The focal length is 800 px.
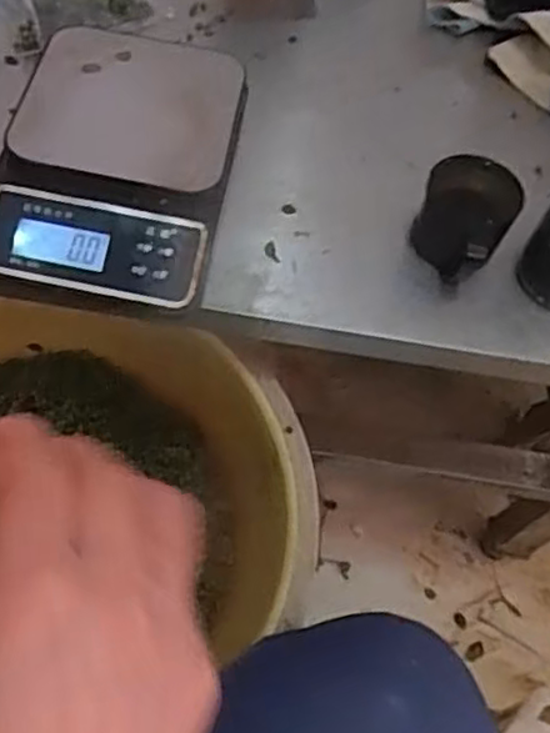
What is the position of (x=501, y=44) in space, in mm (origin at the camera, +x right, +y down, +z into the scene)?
(196, -281, 703)

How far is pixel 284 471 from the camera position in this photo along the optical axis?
576mm

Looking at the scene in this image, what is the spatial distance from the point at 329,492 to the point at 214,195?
0.524 metres

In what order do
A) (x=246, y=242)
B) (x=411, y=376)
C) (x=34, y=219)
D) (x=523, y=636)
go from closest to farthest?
(x=34, y=219), (x=246, y=242), (x=523, y=636), (x=411, y=376)

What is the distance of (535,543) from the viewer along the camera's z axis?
2.945 ft

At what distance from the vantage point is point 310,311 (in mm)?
537

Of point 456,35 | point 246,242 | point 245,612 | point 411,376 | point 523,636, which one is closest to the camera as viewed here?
point 246,242

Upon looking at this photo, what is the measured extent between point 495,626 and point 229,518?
40.7cm

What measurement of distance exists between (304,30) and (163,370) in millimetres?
330

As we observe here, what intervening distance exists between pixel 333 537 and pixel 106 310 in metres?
0.517

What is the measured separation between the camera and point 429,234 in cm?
55.6

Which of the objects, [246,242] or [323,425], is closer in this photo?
[246,242]

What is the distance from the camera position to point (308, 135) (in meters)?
0.665

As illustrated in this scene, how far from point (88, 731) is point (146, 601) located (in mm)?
35

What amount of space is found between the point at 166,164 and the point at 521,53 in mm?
365

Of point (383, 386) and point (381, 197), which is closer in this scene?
point (381, 197)

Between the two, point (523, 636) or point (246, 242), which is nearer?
point (246, 242)

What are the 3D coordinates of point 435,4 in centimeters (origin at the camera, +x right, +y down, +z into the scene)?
(14.6, -33.2, 73.2)

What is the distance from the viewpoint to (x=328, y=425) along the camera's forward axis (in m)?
1.087

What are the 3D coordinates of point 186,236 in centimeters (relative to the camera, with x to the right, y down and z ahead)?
(-5.8, -8.5, 51.7)

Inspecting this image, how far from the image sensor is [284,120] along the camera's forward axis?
2.185 ft

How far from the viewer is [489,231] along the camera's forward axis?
0.547 meters

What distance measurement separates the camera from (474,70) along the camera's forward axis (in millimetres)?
713
